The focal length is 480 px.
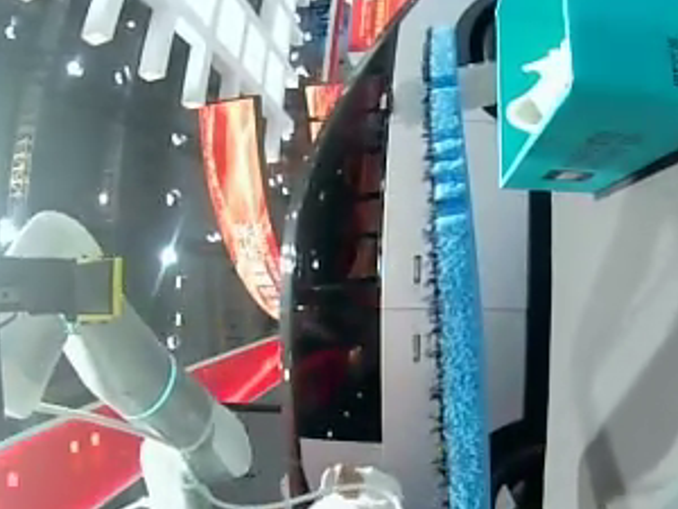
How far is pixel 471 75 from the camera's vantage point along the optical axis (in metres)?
0.735

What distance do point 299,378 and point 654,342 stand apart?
8.257ft

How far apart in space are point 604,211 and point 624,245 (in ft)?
0.288

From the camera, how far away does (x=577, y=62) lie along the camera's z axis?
0.275 m

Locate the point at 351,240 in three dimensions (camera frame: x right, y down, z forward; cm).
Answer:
(6.9, -7.7, 273.3)

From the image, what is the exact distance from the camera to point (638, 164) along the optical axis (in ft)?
1.365

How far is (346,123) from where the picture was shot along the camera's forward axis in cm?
275.5

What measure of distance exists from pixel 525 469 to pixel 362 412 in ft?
3.269

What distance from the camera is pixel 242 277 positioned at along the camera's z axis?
6.402 m

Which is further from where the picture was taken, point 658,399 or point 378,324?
point 378,324

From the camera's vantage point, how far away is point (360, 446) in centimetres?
262.5

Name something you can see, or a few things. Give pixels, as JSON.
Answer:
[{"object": "insole", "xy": [459, 279]}]

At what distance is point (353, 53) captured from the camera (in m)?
6.564

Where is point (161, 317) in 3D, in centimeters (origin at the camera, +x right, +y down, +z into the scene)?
(-241.2, 72.7, 611.4)

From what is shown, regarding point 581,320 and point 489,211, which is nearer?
point 581,320

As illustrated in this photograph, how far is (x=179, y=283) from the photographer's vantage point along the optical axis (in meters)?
6.567

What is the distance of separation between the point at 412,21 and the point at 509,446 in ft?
8.618

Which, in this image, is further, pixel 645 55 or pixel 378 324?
pixel 378 324
